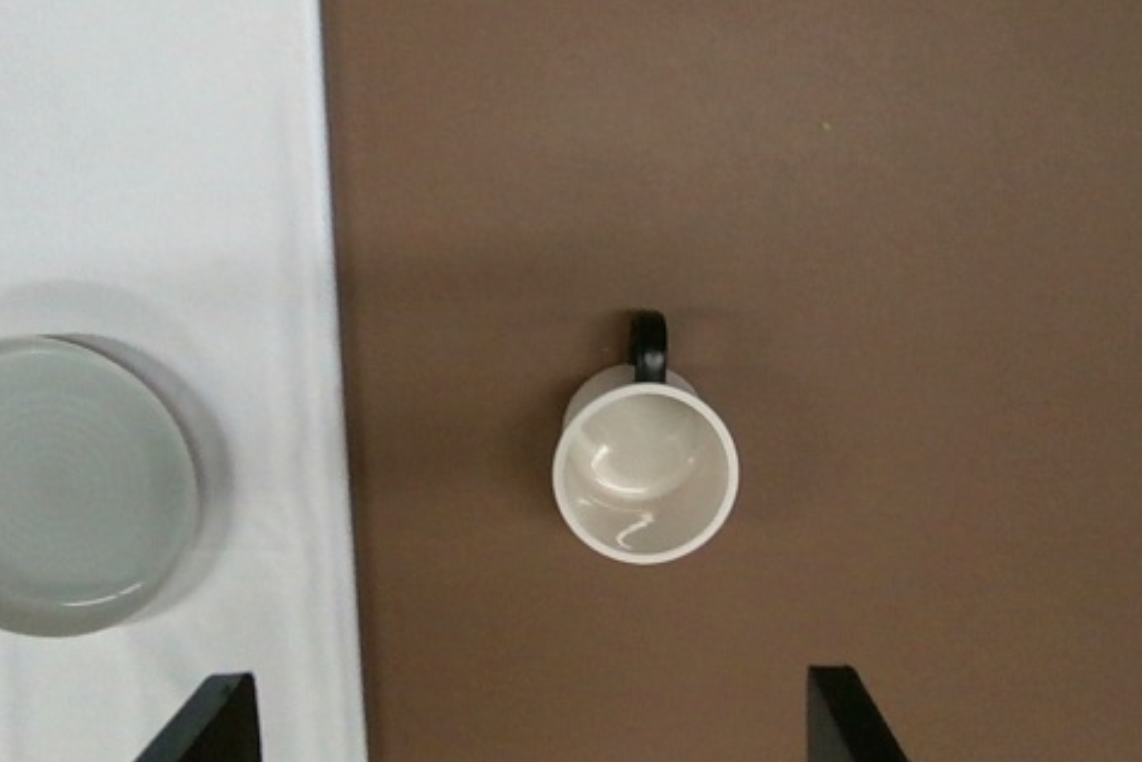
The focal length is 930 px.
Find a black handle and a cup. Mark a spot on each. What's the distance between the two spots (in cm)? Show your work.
Black handle: pixel (650, 332), depth ≈ 51.6 cm
Cup: pixel (645, 469), depth ≈ 56.0 cm
Gap across the image ≈ 8.2 cm
Depth gap = 56.0 - 51.6 = 4.4 cm
Total distance = sqrt(gap across the image^2 + depth gap^2) = sqrt(8.2^2 + 4.4^2) = 9.3 cm
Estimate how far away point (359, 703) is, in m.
0.587
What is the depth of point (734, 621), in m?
0.580
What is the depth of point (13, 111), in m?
0.524
